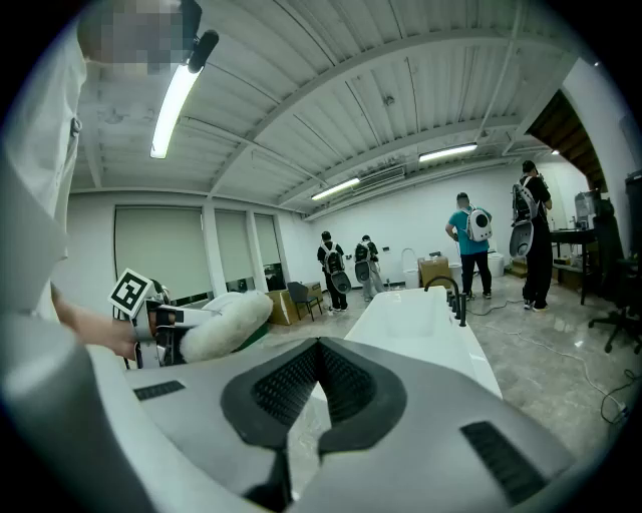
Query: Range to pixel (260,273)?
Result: 10.1 feet
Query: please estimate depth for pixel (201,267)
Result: 7.3 feet
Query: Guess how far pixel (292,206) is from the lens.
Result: 12.6 feet
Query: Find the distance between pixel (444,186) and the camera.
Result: 8.9 feet
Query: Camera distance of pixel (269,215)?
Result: 12.0 feet
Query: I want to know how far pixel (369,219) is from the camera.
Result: 12.5 feet
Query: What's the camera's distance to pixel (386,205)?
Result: 11.6 feet
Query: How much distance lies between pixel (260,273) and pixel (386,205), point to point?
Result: 11.3 feet
